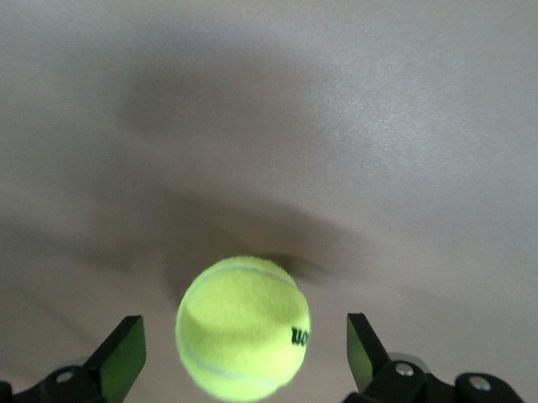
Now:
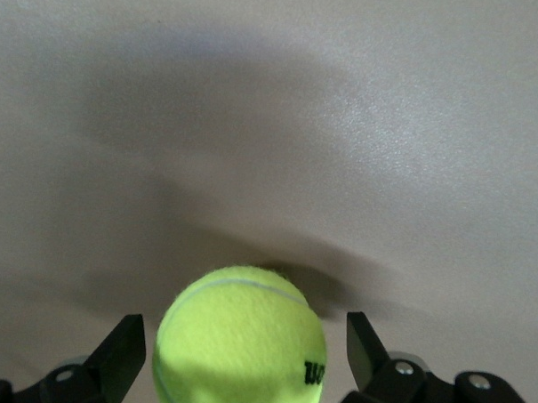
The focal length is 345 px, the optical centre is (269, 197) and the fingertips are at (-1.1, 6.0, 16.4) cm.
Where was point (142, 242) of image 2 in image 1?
[162, 213]
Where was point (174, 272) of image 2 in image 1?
[189, 239]
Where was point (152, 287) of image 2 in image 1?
[171, 251]
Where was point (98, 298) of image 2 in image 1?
[125, 260]
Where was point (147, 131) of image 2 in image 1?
[160, 116]
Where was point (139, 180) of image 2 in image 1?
[156, 159]
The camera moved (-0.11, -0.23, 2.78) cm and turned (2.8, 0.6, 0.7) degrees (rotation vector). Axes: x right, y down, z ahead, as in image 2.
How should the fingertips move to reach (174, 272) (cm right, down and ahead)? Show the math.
In image 1: (189, 239)
Lens distortion: small
Corrected for the turn = (189, 239) rotated by (-2.8, -0.6, -0.7) degrees = (185, 257)
Disparity in y = 257 − 272 = -15 px
Pixels from centre = 257 − 197 = 60 px
Depth = (focal length × move down − pixels from centre × move ahead) ÷ disparity = (345 × (-0.23) − 60 × 2.78) ÷ (-15) = (-79.35 − 166.8) ÷ (-15) = -246.15 ÷ (-15) = 16.4 cm
Right of the camera = (x − centre x) × depth ÷ focal length = (174 − 269) × 16.4 ÷ 345 = -4.5 cm
Down from the camera = (y − centre y) × depth ÷ focal length = (272 − 197) × 16.4 ÷ 345 = 3.6 cm
From the fingertips = (right, down, depth) − fingertips = (-4.5, 3.6, 16.4) − (-1.1, 6.0, 16.4) = (-3.4, -2.4, 0.0) cm
Between the fingers? no
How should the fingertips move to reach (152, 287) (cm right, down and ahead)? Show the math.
In image 1: (171, 251)
Lens distortion: small
Corrected for the turn = (171, 251) rotated by (-2.8, -0.6, -0.7) degrees = (167, 270)
Disparity in y = 270 − 287 = -17 px
Pixels from centre = 270 − 197 = 73 px
Depth = (focal length × move down − pixels from centre × move ahead) ÷ disparity = (345 × (-0.23) − 73 × 2.78) ÷ (-17) = (-79.35 − 202.94) ÷ (-17) = -282.29 ÷ (-17) = 16.6 cm
Right of the camera = (x − centre x) × depth ÷ focal length = (152 − 269) × 16.6 ÷ 345 = -5.6 cm
Down from the camera = (y − centre y) × depth ÷ focal length = (287 − 197) × 16.6 ÷ 345 = 4.3 cm
From the fingertips = (right, down, depth) − fingertips = (-5.6, 4.3, 16.6) − (-1.1, 6.0, 16.4) = (-4.5, -1.7, 0.2) cm
Between the fingers? maybe
